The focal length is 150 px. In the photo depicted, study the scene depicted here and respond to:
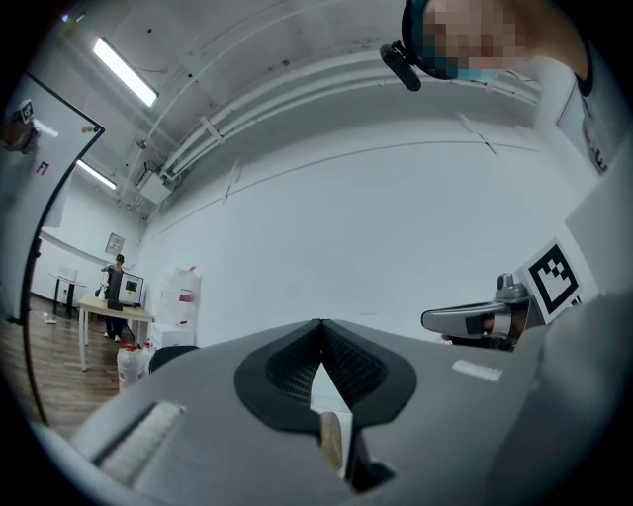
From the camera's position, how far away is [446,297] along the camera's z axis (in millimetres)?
529

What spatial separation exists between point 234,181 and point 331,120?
1247 millimetres

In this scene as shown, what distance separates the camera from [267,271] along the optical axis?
856 mm

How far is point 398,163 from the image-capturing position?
83.6 centimetres

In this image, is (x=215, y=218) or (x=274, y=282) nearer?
(x=274, y=282)

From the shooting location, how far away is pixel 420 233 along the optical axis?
0.66 meters

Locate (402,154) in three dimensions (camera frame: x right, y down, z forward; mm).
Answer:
(574, -676, 853)

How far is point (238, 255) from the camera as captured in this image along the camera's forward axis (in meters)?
0.97

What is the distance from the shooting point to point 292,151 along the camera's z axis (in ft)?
4.22

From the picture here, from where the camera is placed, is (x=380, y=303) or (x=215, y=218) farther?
(x=215, y=218)

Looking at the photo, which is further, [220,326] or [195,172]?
[195,172]

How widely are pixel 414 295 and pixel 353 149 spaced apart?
1.07 meters

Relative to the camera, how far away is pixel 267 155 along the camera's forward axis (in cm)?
139.5

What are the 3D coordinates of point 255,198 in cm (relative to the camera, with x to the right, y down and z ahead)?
(-52.1, -44.1, 113.4)

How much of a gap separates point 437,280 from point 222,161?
265.9 cm

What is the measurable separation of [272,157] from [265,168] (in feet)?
0.52

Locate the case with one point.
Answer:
(331, 439)

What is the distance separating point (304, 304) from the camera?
722 millimetres
